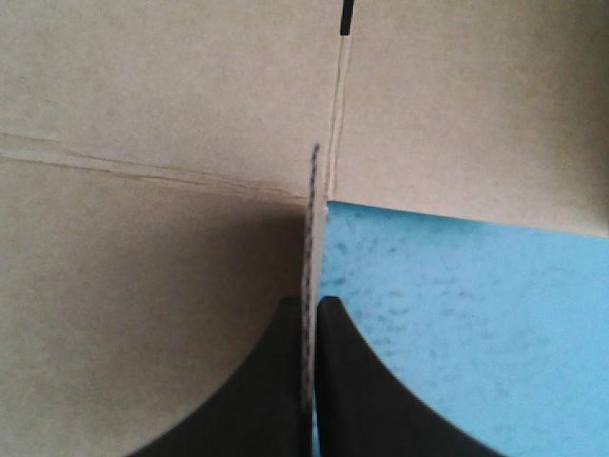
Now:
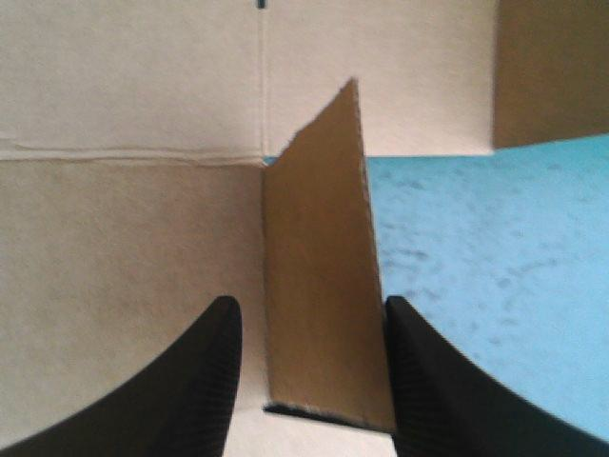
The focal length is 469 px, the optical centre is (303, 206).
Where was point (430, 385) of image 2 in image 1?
on the gripper
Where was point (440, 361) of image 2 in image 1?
on the gripper
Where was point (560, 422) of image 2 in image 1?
on the gripper
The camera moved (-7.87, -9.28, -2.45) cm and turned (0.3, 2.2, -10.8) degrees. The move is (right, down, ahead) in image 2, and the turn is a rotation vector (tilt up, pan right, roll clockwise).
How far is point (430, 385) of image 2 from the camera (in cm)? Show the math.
Match in image 1: it moves with the camera, so can't triangulate
Depth ~ 8.1 cm
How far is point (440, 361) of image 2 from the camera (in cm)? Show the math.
Match in image 1: it moves with the camera, so can't triangulate
Depth ~ 8.7 cm
